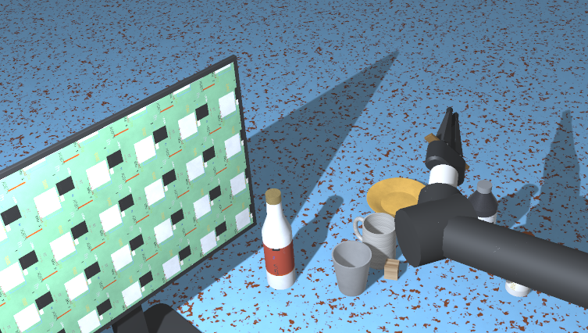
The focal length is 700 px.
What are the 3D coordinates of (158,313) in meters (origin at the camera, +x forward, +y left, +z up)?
(1.406, 0.270, -0.294)

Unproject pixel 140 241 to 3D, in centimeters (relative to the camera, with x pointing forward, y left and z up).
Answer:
(120.4, 26.3, -12.9)

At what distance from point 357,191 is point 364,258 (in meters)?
0.30

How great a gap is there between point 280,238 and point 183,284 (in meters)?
0.26

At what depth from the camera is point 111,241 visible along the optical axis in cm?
115.6

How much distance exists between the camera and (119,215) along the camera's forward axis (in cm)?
114.5

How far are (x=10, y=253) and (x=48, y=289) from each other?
10.6 cm

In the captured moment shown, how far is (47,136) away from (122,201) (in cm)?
94.4

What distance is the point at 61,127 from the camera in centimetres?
201.0

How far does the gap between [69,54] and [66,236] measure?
4.731 ft

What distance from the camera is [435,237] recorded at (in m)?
1.07

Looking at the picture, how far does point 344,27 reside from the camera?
2413mm

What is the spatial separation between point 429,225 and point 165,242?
1.543ft

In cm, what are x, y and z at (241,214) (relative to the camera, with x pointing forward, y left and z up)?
(137.5, 10.2, -9.4)

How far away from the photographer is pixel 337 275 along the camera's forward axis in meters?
1.40

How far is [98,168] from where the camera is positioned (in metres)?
1.08

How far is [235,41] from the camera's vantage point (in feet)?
7.82

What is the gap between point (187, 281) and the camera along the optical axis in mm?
1489
